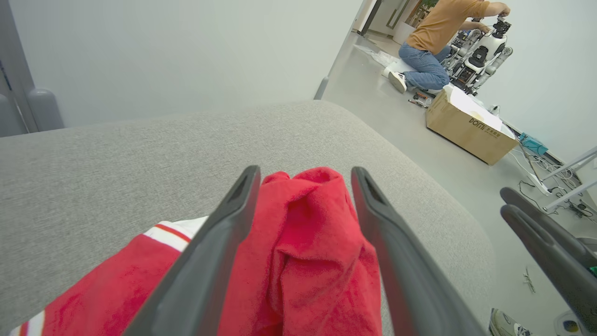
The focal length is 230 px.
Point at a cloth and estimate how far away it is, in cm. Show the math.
Location: (430, 78)
Endpoints: (423, 88), (424, 50)
Apparent size = √((424 − 423)² + (88 − 50)²) = 38 px
Real size ≈ 34.9 cm
Distance = focal length × real size ÷ apparent size = 230 × 34.9 ÷ 38 = 211.2 cm
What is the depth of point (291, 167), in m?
0.334
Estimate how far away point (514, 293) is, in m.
0.985
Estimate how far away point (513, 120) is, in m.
2.873
